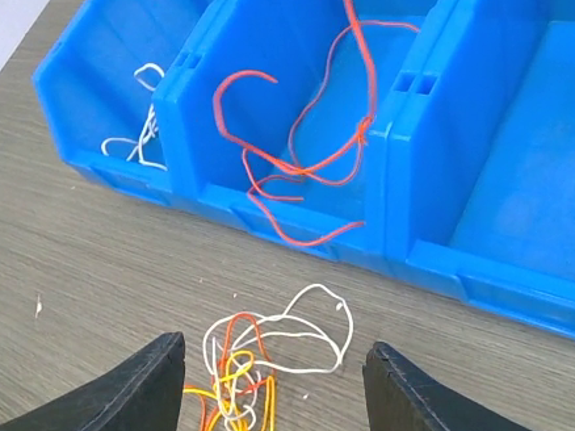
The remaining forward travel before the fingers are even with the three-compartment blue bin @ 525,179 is 17.4 cm.
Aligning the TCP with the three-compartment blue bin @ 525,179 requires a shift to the right.
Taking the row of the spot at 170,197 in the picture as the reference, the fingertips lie below it.
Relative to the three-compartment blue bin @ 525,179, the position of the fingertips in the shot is lower.
